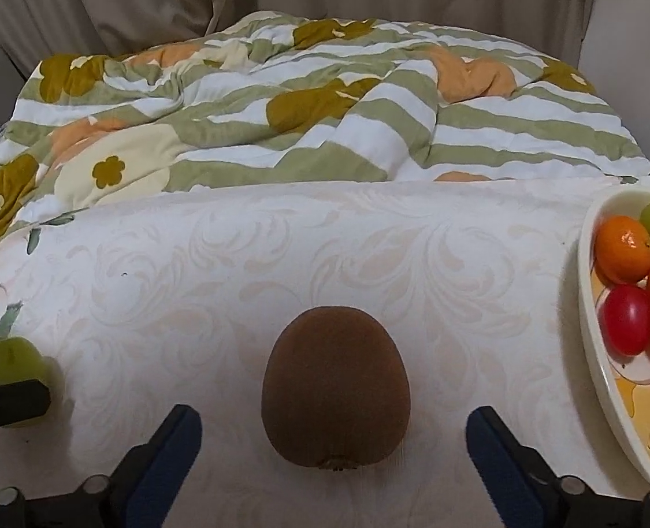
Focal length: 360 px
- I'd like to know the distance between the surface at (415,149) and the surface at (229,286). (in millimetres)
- 406 mm.
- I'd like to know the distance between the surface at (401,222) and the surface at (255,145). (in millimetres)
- 440 mm.
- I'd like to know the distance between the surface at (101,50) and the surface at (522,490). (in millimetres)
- 1513 mm.
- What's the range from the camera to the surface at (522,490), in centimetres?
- 6.0 cm.
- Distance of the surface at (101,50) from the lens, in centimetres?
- 94.5 cm.
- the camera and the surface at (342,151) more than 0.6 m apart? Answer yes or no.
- No.
